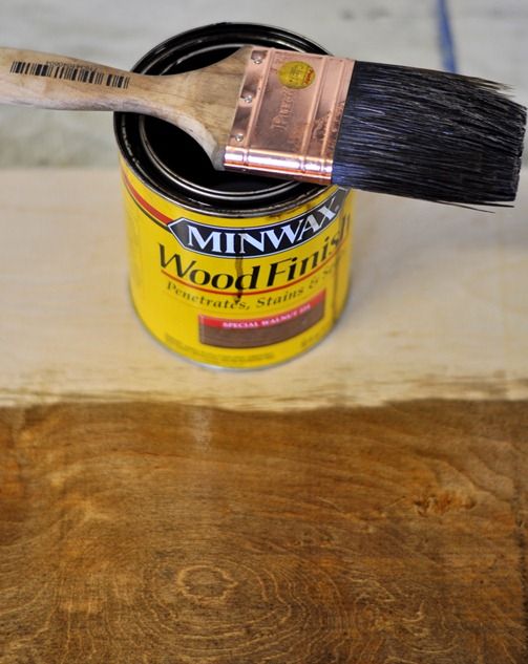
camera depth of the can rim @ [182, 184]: 754 mm
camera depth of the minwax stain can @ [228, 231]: 753 mm
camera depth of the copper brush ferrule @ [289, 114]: 746 mm
